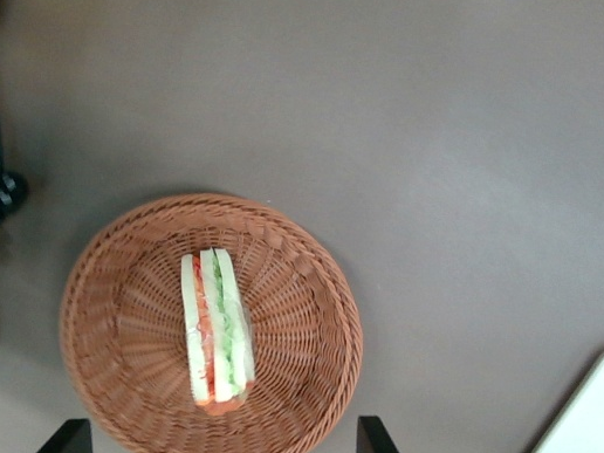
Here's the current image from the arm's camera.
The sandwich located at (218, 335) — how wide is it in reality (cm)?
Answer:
5.4 cm
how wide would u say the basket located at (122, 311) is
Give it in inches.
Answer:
11.4 in
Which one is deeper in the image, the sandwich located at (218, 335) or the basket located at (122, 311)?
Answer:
The basket
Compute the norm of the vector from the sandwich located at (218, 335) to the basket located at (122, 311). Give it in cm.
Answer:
14.1 cm
